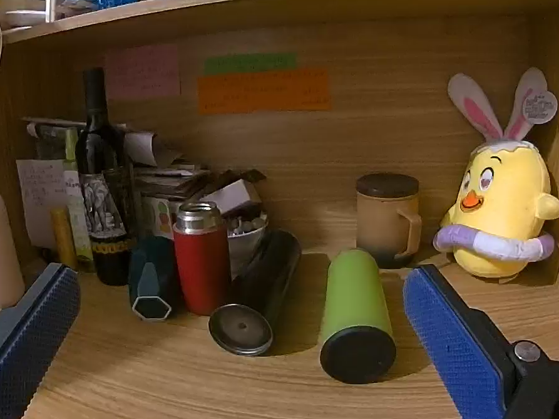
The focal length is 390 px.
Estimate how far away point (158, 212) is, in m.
0.544
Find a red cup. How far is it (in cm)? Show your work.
Position in the image: (200, 229)
Endpoints: (176, 261), (228, 256)
Size in pixels = √((228 − 176)² + (261 − 256)²) = 52 px
Real size ≈ 5.8 cm
Distance from the camera = focal length × real size ÷ size in pixels = 390 × 5.8 ÷ 52 = 43.5 cm
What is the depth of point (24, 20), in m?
0.477
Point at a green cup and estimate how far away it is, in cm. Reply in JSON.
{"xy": [357, 336], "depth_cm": 28.1}
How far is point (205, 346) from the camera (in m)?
0.368
